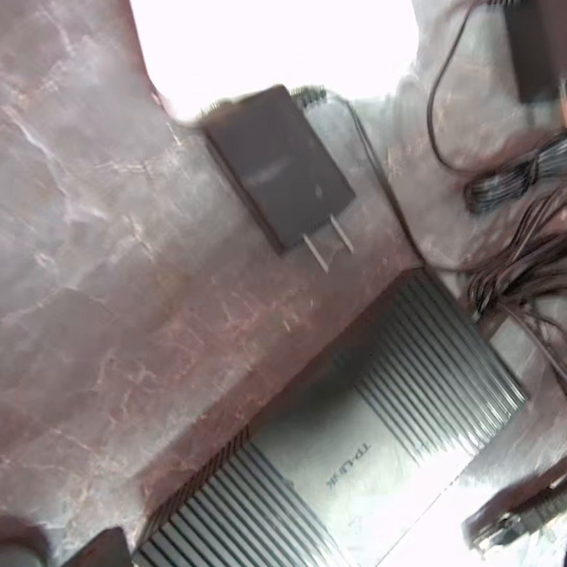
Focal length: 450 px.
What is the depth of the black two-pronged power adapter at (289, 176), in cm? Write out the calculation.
Physical size ≈ 3.5 cm
Edge pixels: (246, 203), (328, 152)
Size in pixels = √((328 - 246)² + (203 - 152)²) = 97 px
Distance = focal length × physical size / size in pixels = 450 × 3.5 / 97 = 16.2 cm
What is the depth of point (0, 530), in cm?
16.1
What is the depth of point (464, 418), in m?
0.171
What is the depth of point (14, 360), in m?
0.164
